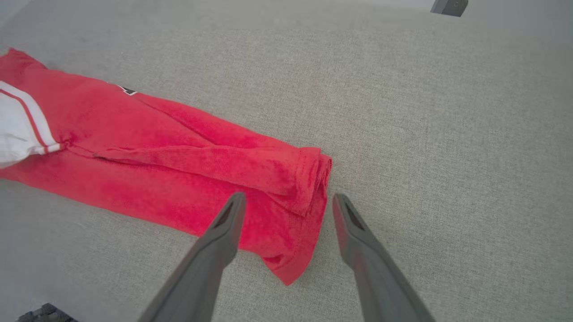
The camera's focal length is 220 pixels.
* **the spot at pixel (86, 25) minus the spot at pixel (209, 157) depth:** 153 mm
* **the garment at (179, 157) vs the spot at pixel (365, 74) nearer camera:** the garment at (179, 157)
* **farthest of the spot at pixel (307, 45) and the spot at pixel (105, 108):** the spot at pixel (307, 45)
